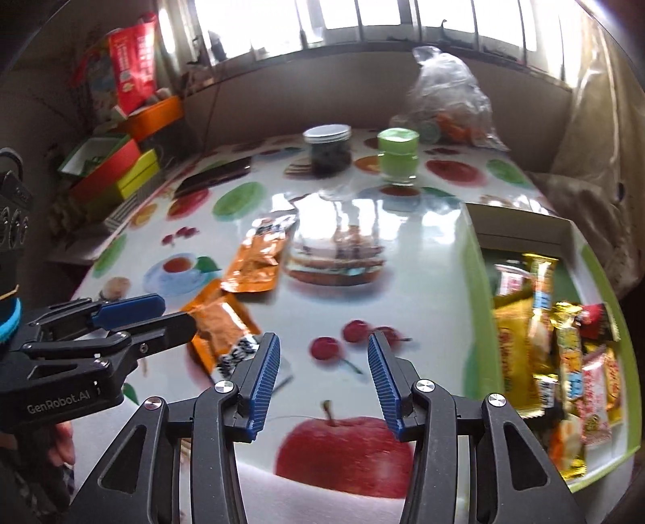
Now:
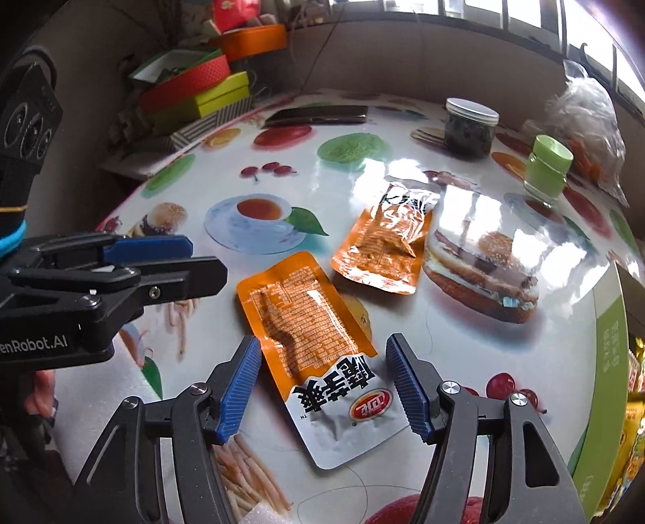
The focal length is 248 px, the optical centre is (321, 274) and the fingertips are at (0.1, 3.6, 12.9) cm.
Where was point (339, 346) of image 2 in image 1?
[237, 332]
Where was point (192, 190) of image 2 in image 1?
[130, 264]
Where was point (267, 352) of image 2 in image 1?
[198, 346]
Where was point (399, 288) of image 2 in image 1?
[264, 287]
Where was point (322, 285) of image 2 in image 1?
[227, 298]
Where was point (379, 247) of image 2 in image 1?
[252, 266]
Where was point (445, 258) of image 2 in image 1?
[300, 258]
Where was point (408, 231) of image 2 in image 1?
[271, 249]
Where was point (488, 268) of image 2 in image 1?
[335, 254]
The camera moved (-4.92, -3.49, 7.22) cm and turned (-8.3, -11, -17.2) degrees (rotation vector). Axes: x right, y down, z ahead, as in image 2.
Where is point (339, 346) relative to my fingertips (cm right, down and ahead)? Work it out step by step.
In image 1: (237, 332)
Lens distortion: small
With the camera's turn undone = (237, 332) rotated by (8.3, 11, 17.2) degrees = (281, 275)
Shift in y = 275 − 346 = -71 px
Pixels from centre = 275 − 274 = 1 px
Depth = (focal length × move down − pixels from centre × move ahead) ÷ shift = (248 × (-3.49) − 1 × 7.22) ÷ (-71) = (-865.52 − 7.22) ÷ (-71) = -872.74 ÷ (-71) = 12.3 cm
Right of the camera = (x − centre x) × depth ÷ focal length = (339 − 321) × 12.3 ÷ 248 = 0.9 cm
Down from the camera = (y − centre y) × depth ÷ focal length = (346 − 274) × 12.3 ÷ 248 = 3.6 cm
From the fingertips = (right, down, depth) − fingertips = (0.9, 3.6, 12.3) − (0.1, 3.6, 12.9) = (0.8, 0.0, -0.6) cm
Would closing now pinch that exact spot? yes
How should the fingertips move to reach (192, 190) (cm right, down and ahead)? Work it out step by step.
In image 1: (130, 264)
Lens distortion: too large to triangulate
Depth ≈ 25.0 cm
Right of the camera ≈ -15.0 cm
Down from the camera ≈ -9.7 cm
From the fingertips = (right, down, depth) − fingertips = (-15.0, -9.7, 25.0) − (0.1, 3.6, 12.9) = (-15.1, -13.3, 12.1) cm
Would closing now pinch that exact spot? no
